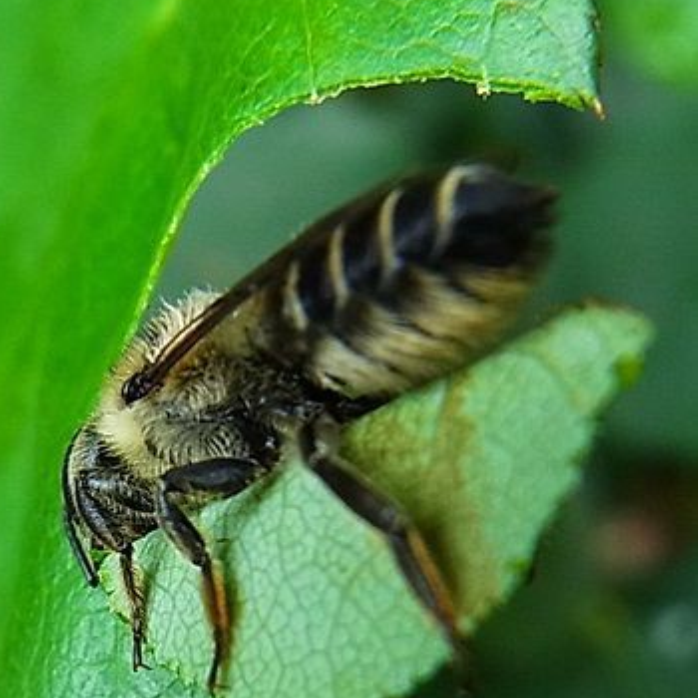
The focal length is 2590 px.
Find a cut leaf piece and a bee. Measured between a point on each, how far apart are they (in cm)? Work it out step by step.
Cut leaf piece: at (348, 571), depth ≈ 4.6 cm
Bee: at (302, 375), depth ≈ 5.1 cm
Gap in the image plane ≈ 0.4 cm
Depth gap = 5.1 - 4.6 = 0.5 cm
Straight-line distance = √(gap in the image plane² + depth gap²) = √(0.4² + 0.5²) = 0.6 cm
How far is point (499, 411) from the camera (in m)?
0.044
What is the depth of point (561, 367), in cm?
4.3
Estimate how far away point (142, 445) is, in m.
0.053
